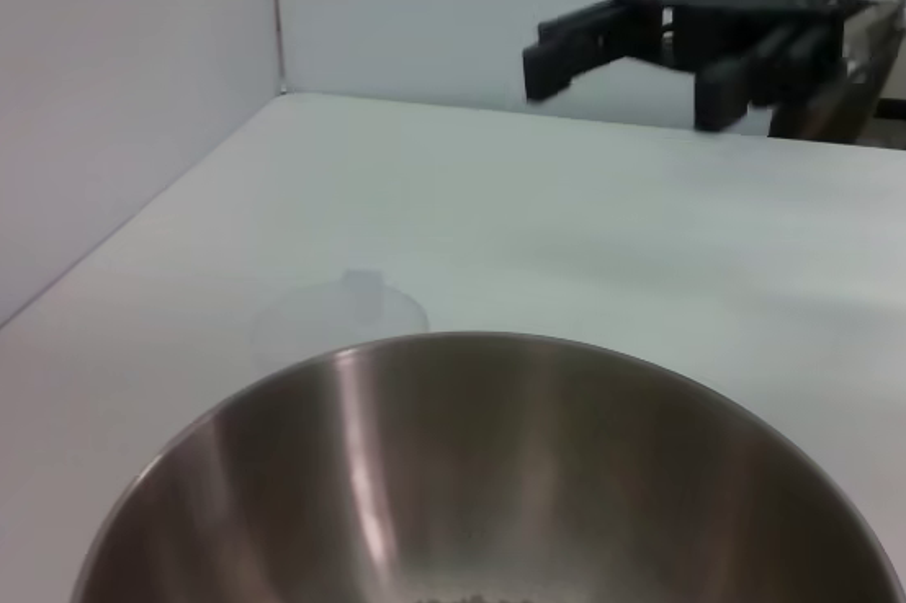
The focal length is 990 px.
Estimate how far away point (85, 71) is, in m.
0.58
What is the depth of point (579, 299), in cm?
56.3
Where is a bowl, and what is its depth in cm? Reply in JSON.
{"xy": [339, 453], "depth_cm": 36.2}
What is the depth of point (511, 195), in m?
0.68
